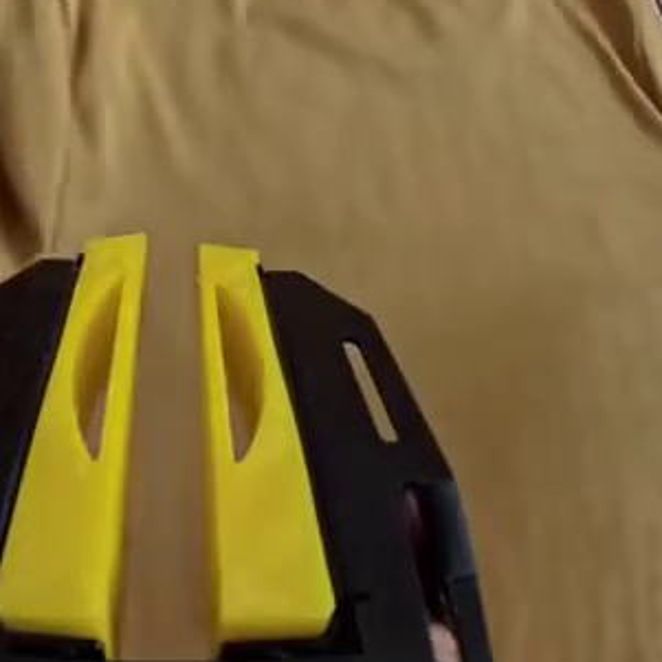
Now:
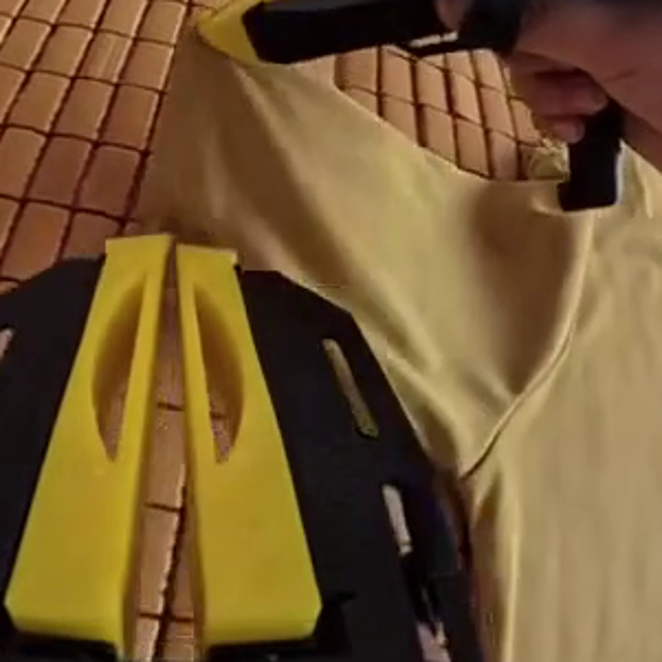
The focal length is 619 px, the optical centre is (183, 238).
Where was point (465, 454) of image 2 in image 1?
out of view
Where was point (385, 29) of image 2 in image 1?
moved
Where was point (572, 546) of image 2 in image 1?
hidden
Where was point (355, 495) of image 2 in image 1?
on the gripper
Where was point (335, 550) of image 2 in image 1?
on the gripper
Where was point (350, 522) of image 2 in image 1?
on the gripper
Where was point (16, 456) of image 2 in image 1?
on the gripper
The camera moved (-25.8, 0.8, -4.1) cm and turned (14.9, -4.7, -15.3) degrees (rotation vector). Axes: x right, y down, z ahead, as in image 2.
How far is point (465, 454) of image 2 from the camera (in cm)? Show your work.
In image 1: out of view, so can't triangulate
Estimated depth ≈ 25.9 cm
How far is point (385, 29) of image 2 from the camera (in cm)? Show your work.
In image 1: it moved, so can't triangulate
Estimated depth ≈ 16.7 cm
